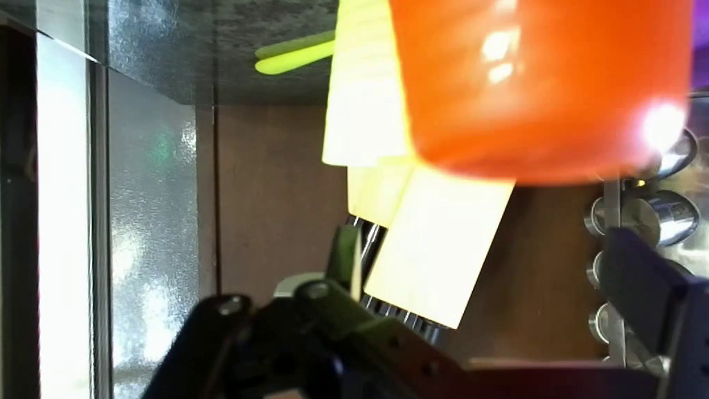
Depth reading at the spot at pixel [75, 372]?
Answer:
59.1cm.
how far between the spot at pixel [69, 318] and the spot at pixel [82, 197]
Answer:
13.6cm.
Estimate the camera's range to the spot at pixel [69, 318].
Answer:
59.1cm.
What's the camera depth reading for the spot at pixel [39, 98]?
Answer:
59.5cm.
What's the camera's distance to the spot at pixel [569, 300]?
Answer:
57.4cm.
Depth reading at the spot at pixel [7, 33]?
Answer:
294.2cm.
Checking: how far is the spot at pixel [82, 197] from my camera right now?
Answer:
59.4cm.
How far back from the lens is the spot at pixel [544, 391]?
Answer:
8.7cm.
